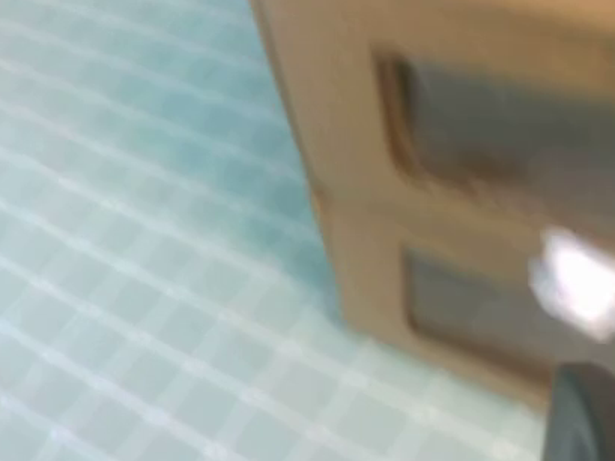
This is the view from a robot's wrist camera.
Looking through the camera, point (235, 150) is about six hundred seventy-two millimetres away.
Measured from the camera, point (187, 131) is six hundred ninety-seven millimetres away.
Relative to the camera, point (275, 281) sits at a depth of five hundred ninety-three millimetres.
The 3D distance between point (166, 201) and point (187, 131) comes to sixty-nine millimetres.
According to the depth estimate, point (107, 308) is six hundred eleven millimetres from the camera.
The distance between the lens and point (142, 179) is six hundred seventy-seven millimetres.
